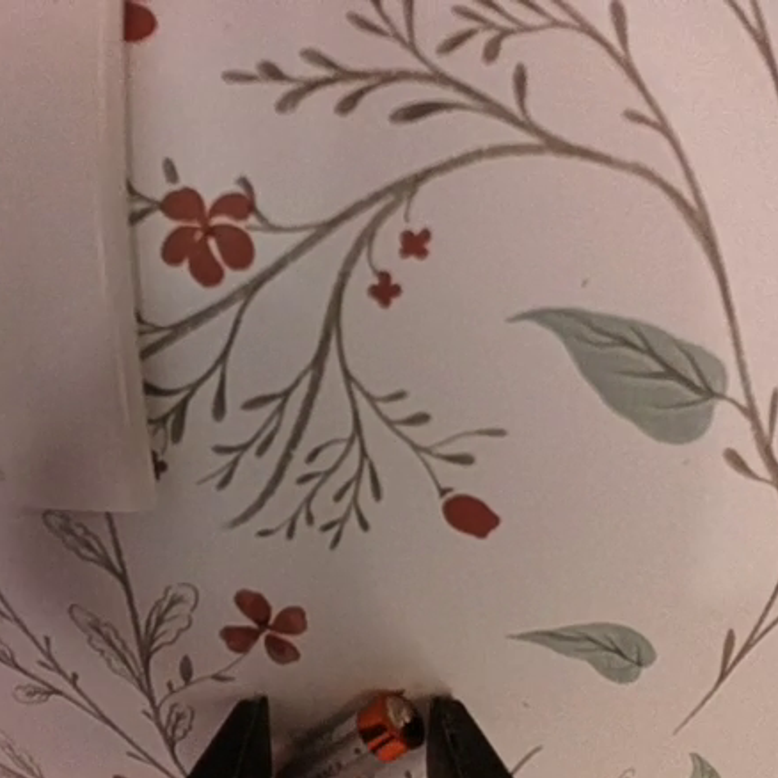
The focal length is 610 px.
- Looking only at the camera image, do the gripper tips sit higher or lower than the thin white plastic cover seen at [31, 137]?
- Lower.
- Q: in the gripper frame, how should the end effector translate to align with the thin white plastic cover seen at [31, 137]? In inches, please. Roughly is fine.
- Left by 2 inches; up by 4 inches.
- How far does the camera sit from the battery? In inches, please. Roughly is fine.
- 4 inches.
